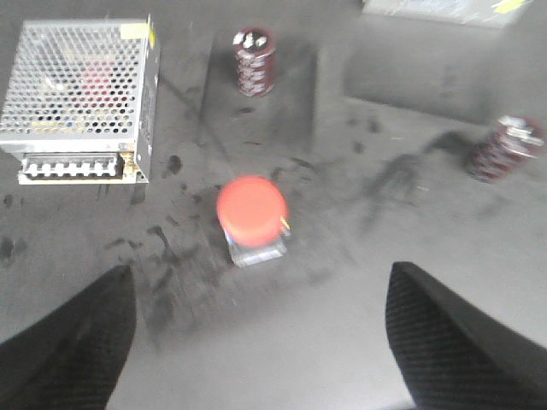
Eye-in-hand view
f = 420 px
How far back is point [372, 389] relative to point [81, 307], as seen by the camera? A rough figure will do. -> 7 inches
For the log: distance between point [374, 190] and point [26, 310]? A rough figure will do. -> 10 inches
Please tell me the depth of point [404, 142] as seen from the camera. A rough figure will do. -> 13 inches
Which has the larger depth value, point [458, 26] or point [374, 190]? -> point [458, 26]
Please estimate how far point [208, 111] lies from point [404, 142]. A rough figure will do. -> 6 inches
